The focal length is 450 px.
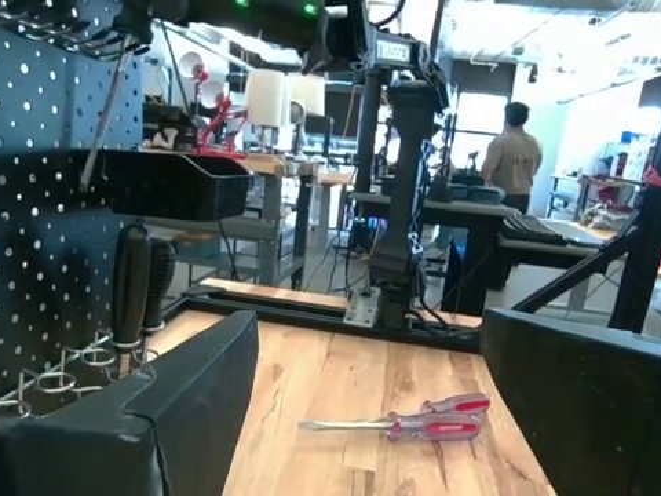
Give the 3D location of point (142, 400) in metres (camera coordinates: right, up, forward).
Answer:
(-0.027, -0.022, 0.064)

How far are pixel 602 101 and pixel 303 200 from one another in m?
3.704

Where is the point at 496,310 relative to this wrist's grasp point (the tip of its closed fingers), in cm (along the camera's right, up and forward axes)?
(2.6, 0.6, -0.7)

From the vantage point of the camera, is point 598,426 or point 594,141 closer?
point 598,426

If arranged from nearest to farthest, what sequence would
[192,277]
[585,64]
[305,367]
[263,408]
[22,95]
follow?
[22,95]
[263,408]
[305,367]
[192,277]
[585,64]

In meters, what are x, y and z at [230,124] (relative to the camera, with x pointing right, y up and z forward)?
(-0.531, 0.657, 2.389)

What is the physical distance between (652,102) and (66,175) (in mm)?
5506

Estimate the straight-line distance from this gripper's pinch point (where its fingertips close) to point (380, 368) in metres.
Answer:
0.566

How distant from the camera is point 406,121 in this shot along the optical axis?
0.680 m

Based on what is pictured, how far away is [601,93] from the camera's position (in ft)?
14.836

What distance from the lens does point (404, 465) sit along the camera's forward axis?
45.1cm

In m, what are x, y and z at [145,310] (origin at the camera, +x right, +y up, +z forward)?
(-0.171, -0.058, 0.414)

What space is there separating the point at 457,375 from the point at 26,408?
52.8cm

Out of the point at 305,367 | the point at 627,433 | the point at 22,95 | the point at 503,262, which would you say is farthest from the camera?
the point at 503,262

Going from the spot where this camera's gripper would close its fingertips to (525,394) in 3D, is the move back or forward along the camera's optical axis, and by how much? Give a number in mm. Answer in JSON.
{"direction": "back", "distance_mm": 21}

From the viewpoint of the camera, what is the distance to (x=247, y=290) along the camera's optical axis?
889 millimetres

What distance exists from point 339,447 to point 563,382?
0.439 meters

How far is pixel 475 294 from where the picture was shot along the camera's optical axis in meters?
1.258

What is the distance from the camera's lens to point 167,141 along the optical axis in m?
2.351

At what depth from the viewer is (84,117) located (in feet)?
1.231

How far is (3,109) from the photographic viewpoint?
0.981 ft

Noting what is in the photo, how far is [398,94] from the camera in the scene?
2.214ft

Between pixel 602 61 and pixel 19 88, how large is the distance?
538.9 cm

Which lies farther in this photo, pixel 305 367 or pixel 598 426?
pixel 305 367

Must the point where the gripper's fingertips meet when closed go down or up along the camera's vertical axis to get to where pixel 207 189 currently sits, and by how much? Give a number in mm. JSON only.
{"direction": "up", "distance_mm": 69}

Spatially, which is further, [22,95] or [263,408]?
[263,408]

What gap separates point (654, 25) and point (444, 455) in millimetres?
5386
